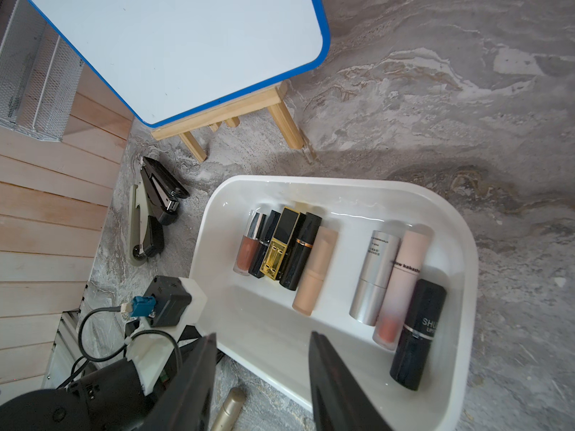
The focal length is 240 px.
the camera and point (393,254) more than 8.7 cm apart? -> Yes.
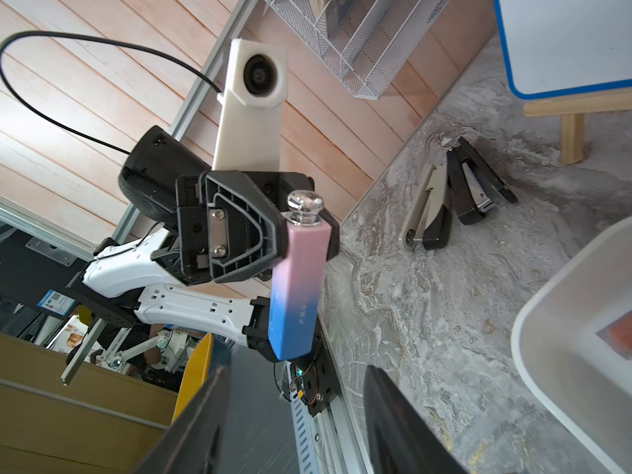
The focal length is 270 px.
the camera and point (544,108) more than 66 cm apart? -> No.
